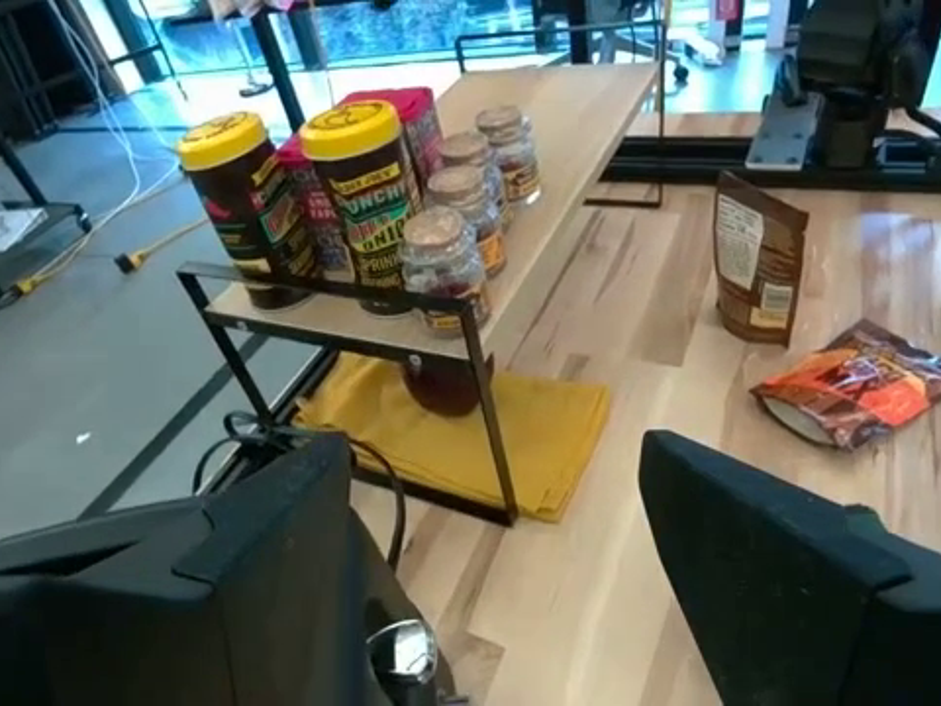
Input: If you want to line up with the yellow cloth at [553, 412], is it a left or a right move?
Output: right
Input: How far are the fingers' ends from the brown packet at [759, 224] in mm? Digits only.
Output: 402
